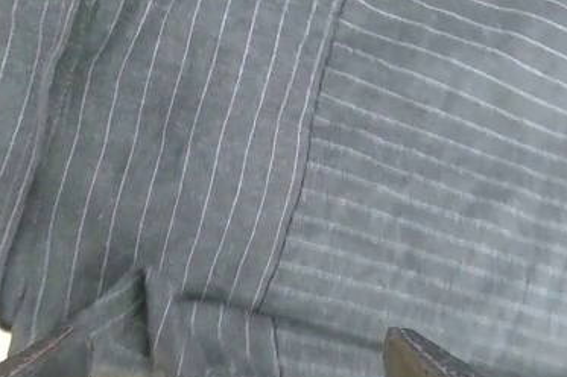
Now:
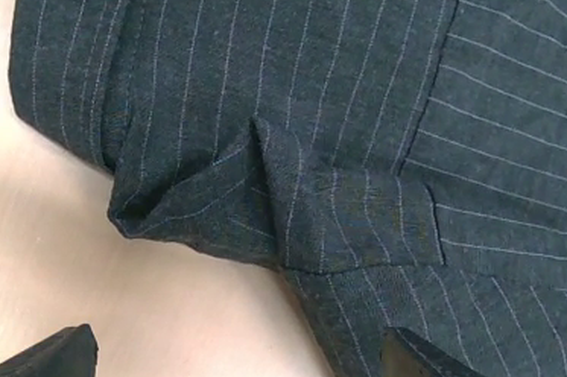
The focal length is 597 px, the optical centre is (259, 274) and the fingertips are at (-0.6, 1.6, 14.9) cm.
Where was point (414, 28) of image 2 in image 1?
[264, 212]
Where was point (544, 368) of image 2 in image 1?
out of view
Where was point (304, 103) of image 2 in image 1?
[173, 268]
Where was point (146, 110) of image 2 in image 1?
[39, 283]
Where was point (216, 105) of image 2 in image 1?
[99, 274]
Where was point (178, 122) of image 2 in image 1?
[67, 287]
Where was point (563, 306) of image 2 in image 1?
out of view
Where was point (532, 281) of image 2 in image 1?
out of view
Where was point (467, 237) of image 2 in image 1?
[301, 359]
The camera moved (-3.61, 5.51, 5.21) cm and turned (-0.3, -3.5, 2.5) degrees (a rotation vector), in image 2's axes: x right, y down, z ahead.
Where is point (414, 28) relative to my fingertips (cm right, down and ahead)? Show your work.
Same point in image 1: (264, 212)
Lens distortion: small
Without the rotation = (264, 212) rotated by (0.3, 3.5, -2.5) degrees = (298, 208)
Disparity in y = 208 - 28 = 180 px
Pixels from centre = 208 - 274 = -66 px
Depth = (focal length * move down - pixels from centre * move ahead) / disparity = (597 * 5.51 - (-66) * 5.21) / 180 = (3289.47 - (-343.86)) / 180 = 3633.33 / 180 = 20.2 cm
Right of the camera = (x - centre x) * depth / focal length = (414 - 259) * 20.2 / 597 = 5.2 cm
Down from the camera = (y - centre y) * depth / focal length = (28 - 274) * 20.2 / 597 = -8.3 cm
Offset = (right, down, depth) - fingertips = (5.2, -8.3, 20.2) - (-0.6, 1.6, 14.9) = (5.8, -9.9, 5.3) cm
Between the fingers? no
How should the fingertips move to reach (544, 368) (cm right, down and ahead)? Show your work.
Same point in image 1: out of view, so can't triangulate
Depth ~ 23.3 cm
Right of the camera = (x - centre x) * depth / focal length = (544 - 259) * 23.3 / 597 = 11.1 cm
Down from the camera = (y - centre y) * depth / focal length = (368 - 274) * 23.3 / 597 = 3.7 cm
Offset = (right, down, depth) - fingertips = (11.1, 3.7, 23.3) - (-0.6, 1.6, 14.9) = (11.7, 2.1, 8.4) cm
Between the fingers? no
